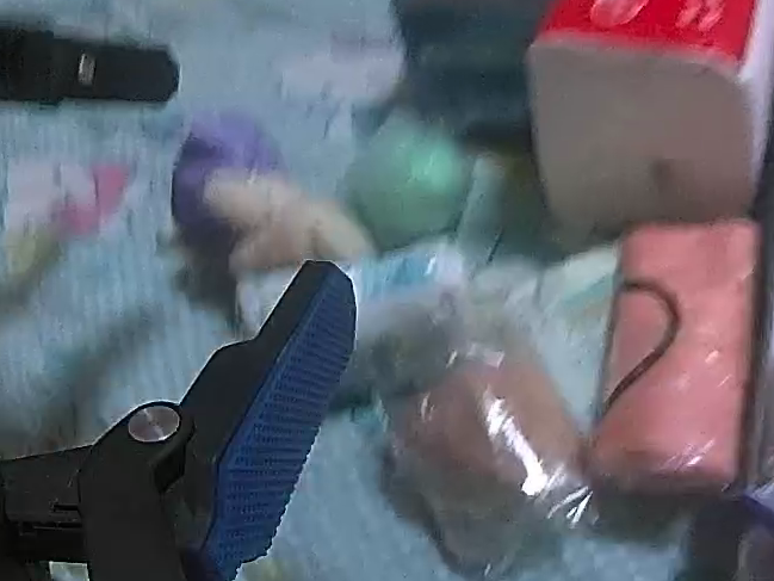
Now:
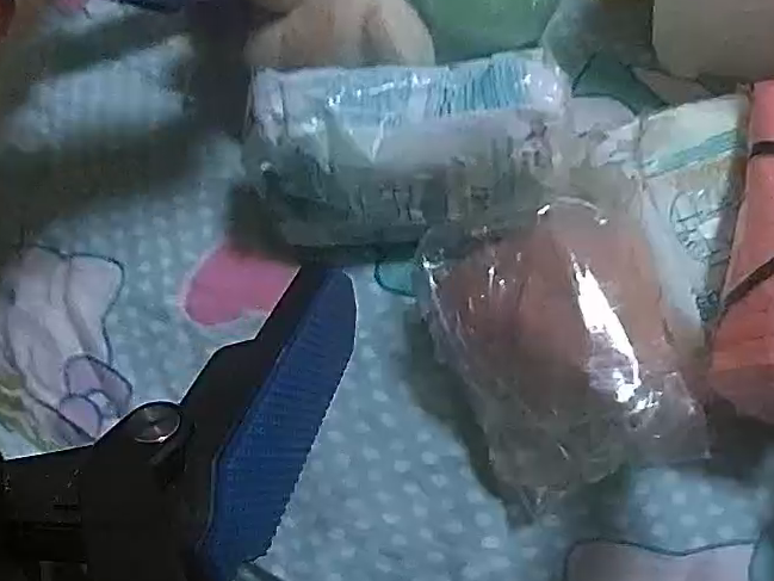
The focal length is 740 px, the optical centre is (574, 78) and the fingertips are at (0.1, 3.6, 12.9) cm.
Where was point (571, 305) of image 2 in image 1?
[479, 419]
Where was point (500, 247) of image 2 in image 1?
[431, 387]
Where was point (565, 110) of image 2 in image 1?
[469, 281]
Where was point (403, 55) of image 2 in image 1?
[343, 256]
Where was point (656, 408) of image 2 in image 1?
[556, 491]
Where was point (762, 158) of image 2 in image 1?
[627, 294]
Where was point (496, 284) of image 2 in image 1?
[429, 410]
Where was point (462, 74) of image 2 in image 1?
[386, 265]
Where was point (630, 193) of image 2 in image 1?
[530, 334]
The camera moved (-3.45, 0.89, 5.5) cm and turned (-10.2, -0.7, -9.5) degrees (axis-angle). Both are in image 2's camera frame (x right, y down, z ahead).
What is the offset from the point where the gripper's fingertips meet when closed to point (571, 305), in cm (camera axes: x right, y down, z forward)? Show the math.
Match in image 1: (479, 419)
Lens distortion: too large to triangulate
Depth ≈ 13.8 cm
Right of the camera ≈ -0.1 cm
Down from the camera ≈ 4.4 cm
From the fingertips = (right, down, depth) - fingertips = (-0.1, 4.4, 13.8) - (0.1, 3.6, 12.9) = (-0.2, 0.8, 0.9) cm
Between the fingers? maybe
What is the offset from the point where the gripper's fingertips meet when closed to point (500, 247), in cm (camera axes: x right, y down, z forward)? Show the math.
Match in image 1: (431, 387)
Lens distortion: too large to triangulate
Depth ≈ 15.0 cm
Right of the camera = (x - centre x) · depth / focal length = (500 - 574) · 15.0 / 740 = -1.5 cm
Down from the camera = (y - centre y) · depth / focal length = (247 - 78) · 15.0 / 740 = 3.4 cm
From the fingertips = (right, down, depth) - fingertips = (-1.5, 3.4, 15.0) - (0.1, 3.6, 12.9) = (-1.6, -0.2, 2.1) cm
Between the fingers? no
